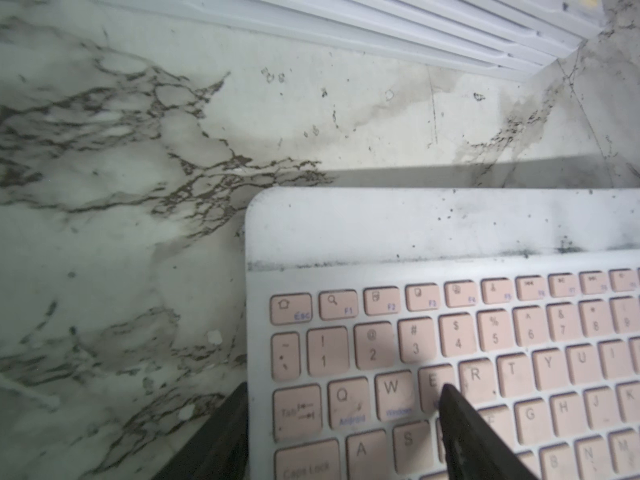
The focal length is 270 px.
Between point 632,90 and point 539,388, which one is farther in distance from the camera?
point 632,90

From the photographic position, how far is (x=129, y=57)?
85 mm

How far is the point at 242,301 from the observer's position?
87mm

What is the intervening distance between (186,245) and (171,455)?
56mm

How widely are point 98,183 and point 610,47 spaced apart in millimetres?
278

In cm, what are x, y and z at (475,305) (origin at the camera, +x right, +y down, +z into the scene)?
(5.4, 2.1, 8.9)

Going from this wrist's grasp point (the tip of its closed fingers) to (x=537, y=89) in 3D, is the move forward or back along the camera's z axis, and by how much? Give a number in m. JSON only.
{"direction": "forward", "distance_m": 0.040}

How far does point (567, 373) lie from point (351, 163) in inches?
4.18

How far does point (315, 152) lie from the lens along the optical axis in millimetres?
99

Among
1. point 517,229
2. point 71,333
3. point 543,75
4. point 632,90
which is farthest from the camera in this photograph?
point 632,90

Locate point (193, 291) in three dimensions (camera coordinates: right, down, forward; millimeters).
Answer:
(-38, 15, 84)

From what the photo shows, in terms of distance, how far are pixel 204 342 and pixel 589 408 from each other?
13.4 cm

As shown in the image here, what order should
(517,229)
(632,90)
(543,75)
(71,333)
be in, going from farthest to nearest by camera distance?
1. (632,90)
2. (543,75)
3. (517,229)
4. (71,333)

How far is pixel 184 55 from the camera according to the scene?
89 millimetres

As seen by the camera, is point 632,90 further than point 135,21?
Yes

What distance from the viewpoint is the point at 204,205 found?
8.8 centimetres

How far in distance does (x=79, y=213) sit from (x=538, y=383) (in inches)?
5.96

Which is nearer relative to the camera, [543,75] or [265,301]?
[265,301]

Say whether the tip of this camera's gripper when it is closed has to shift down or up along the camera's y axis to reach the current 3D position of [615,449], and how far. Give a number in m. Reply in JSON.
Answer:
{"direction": "down", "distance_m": 0.019}

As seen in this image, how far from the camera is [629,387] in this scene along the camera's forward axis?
3.56 inches

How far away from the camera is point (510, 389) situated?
84 mm

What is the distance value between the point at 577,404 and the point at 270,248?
0.389 ft

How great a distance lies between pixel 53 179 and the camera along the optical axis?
7.8 cm

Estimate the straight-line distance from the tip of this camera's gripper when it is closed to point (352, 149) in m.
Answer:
0.085

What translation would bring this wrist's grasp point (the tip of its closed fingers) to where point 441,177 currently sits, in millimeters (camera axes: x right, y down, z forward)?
(45, -77, 18)

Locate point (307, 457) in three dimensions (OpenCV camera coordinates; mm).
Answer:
(-3, 57, 75)

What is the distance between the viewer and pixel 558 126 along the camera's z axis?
137mm
